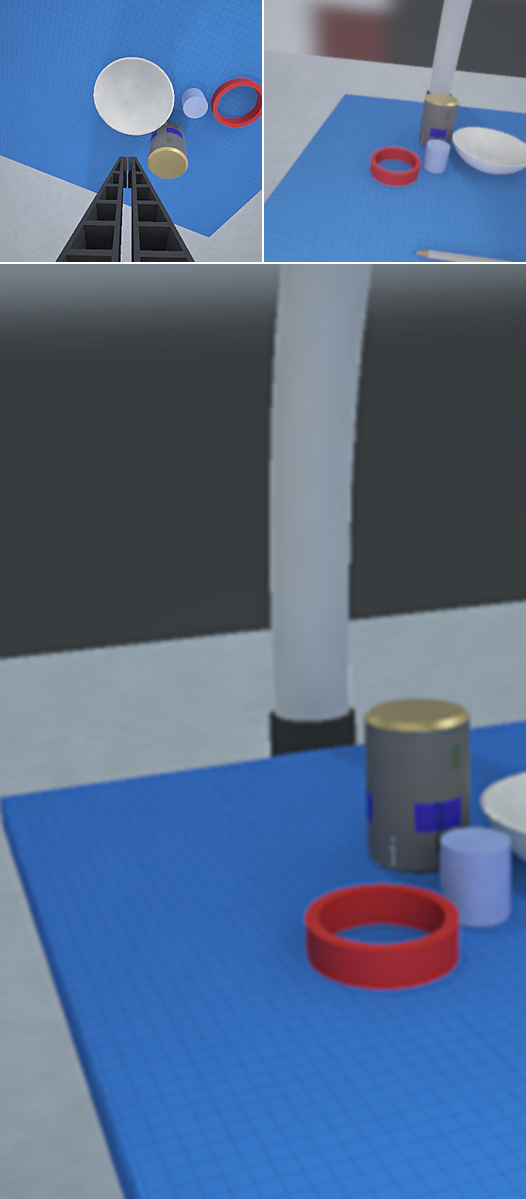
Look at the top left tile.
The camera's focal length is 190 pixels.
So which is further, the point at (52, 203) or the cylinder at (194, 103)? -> The point at (52, 203)
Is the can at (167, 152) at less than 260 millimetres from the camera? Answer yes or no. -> No
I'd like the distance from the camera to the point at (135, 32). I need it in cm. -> 35.4 centimetres
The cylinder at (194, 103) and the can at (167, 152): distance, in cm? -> 10.2 centimetres
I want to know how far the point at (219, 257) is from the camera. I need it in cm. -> 177.6 centimetres
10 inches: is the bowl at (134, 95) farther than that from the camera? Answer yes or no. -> Yes
